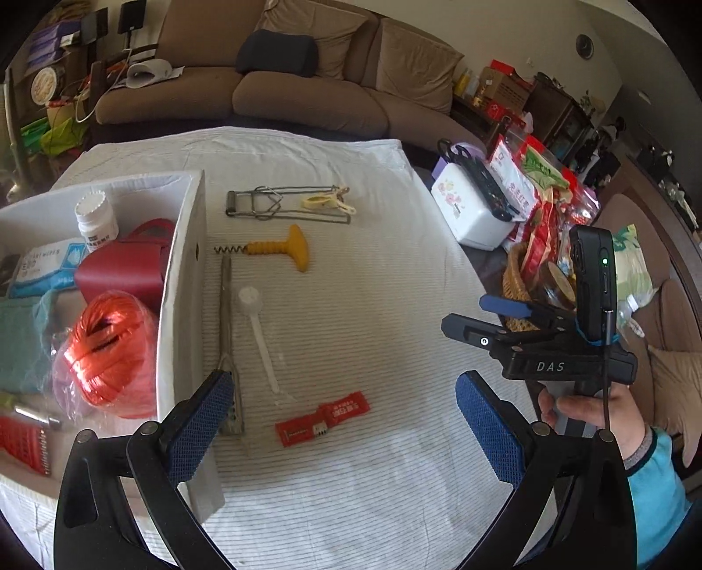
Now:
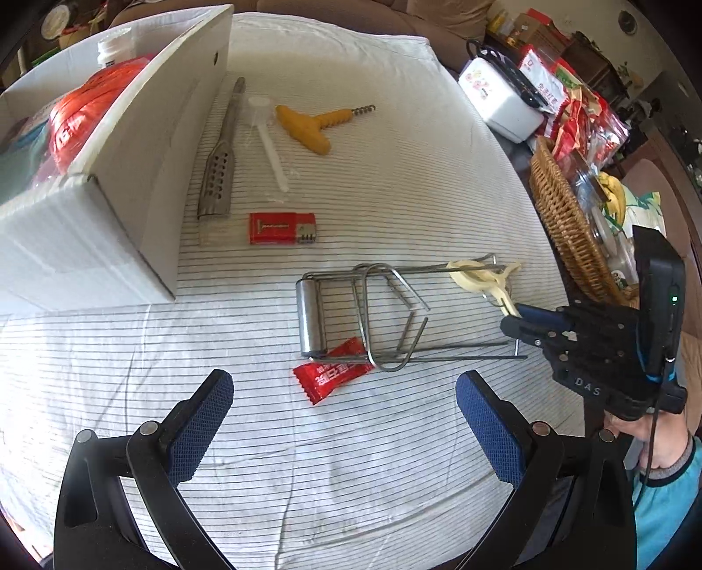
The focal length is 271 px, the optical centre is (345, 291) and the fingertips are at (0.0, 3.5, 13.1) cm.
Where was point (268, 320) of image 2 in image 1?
[289, 504]
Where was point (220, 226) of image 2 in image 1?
[241, 441]
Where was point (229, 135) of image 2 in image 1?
[228, 343]
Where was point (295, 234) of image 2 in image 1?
[314, 433]
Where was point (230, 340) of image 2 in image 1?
[266, 518]
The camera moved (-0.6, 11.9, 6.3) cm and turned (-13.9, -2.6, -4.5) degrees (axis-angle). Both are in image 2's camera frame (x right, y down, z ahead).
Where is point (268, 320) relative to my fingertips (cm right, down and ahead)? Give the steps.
Same point in image 1: (289, 504)
Lens distortion: too large to triangulate
Depth by eye ≈ 16.1 cm
Right of the camera = (x - centre x) × depth / focal length = (268 - 345) × 16.1 / 271 = -4.6 cm
Down from the camera = (y - centre y) × depth / focal length = (320 - 291) × 16.1 / 271 = 1.7 cm
Offset = (right, down, depth) - fingertips = (-4.6, 1.7, 16.1) - (0.0, 3.5, 13.1) = (-4.6, -1.8, 3.0) cm
Would closing now pinch that exact spot? no
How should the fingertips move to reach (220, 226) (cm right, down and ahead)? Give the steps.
Same point in image 1: (241, 441)
Lens distortion: too large to triangulate
Depth by eye ≈ 17.0 cm
Right of the camera ≈ -8.7 cm
Down from the camera ≈ -4.5 cm
Offset = (right, down, depth) - fingertips = (-8.7, -4.5, 17.0) - (0.0, 3.5, 13.1) = (-8.7, -8.0, 3.9) cm
Would closing now pinch that exact spot? no
